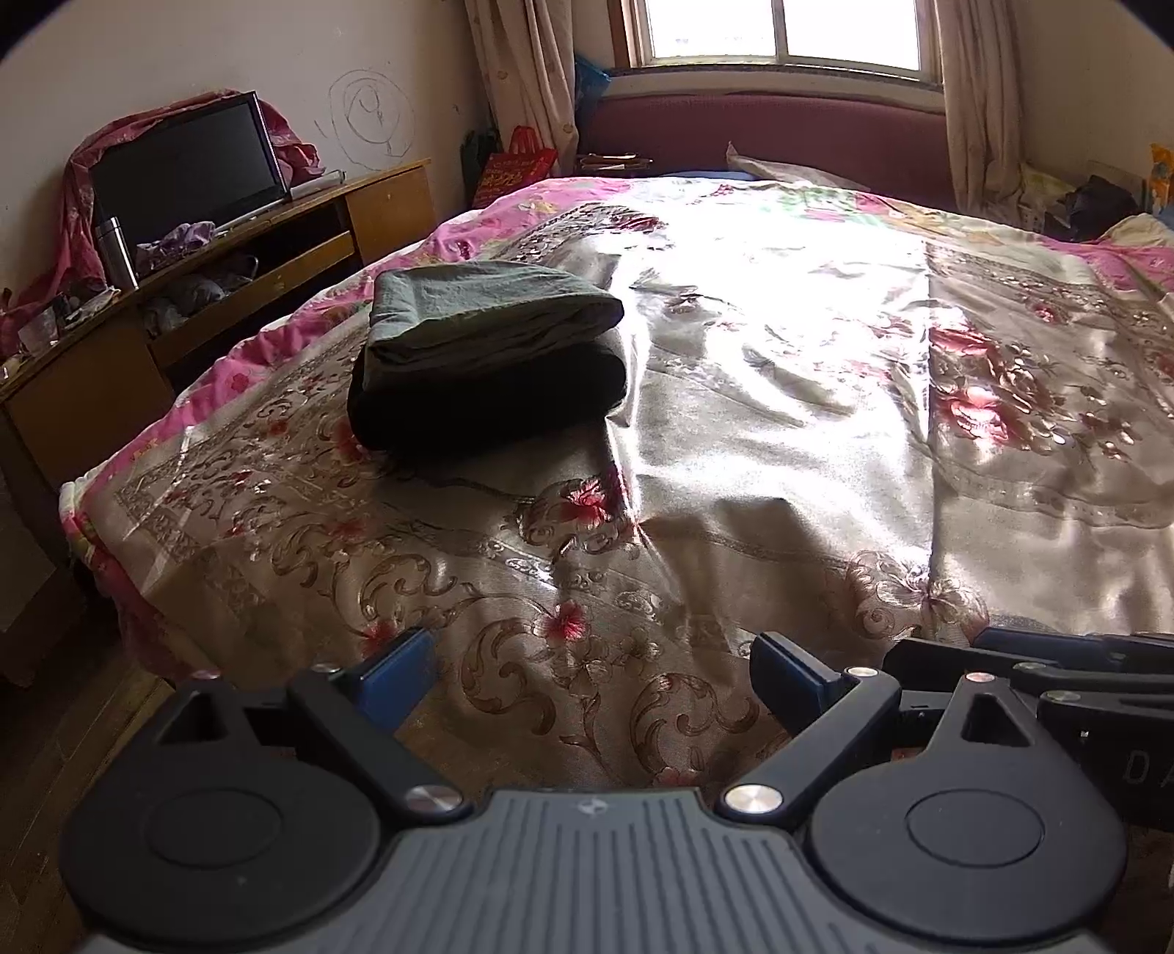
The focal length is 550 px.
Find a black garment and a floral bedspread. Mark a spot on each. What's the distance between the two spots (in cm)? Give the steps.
Black garment: at (569, 385), depth ≈ 40.1 cm
Floral bedspread: at (886, 419), depth ≈ 36.6 cm
Difference in the image plane ≈ 24.0 cm
Depth difference = 40.1 - 36.6 = 3.5 cm
Distance = √(difference in the image plane² + depth difference²) = √(24.0² + 3.5²) = 24.3 cm
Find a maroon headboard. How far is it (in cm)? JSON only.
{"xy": [894, 150], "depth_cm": 158.1}
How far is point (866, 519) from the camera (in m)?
0.283
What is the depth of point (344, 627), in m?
0.287
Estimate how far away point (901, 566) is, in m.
0.250
